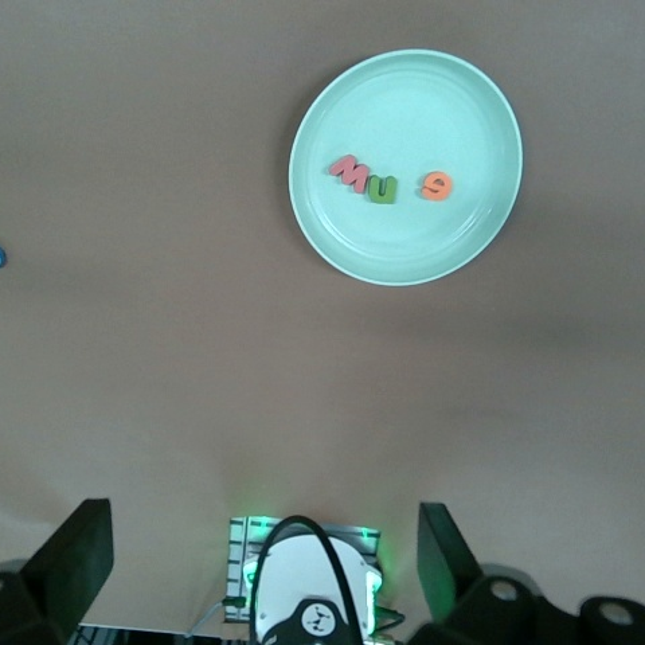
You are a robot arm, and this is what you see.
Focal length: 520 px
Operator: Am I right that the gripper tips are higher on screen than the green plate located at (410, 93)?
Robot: No.
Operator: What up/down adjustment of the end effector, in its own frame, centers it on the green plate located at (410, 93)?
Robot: You'd move 22.0 centimetres up.
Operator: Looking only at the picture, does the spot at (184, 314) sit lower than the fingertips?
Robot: No.
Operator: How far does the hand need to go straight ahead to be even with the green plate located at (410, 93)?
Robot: Something like 29.3 centimetres.
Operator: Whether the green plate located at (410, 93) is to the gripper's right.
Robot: Yes.
